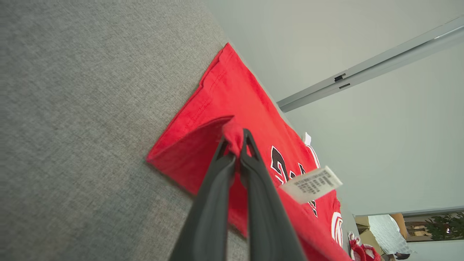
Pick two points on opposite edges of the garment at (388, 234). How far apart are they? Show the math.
Actual size ≈ 16.1 cm
Opposite edges: (377, 241), (399, 229)
Apparent size = √((399 − 377)² + (241 − 229)²) = 25 px
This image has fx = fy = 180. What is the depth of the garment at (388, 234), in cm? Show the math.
Depth = focal length × actual size ÷ apparent size = 180 × 16.1 ÷ 25 = 115.9 cm
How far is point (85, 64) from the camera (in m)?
0.111
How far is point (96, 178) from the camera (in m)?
0.098
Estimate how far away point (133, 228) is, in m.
0.104
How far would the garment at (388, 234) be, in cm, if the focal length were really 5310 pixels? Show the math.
Depth = focal length × actual size ÷ apparent size = 5310 × 16.1 ÷ 25 = 3419.6 cm
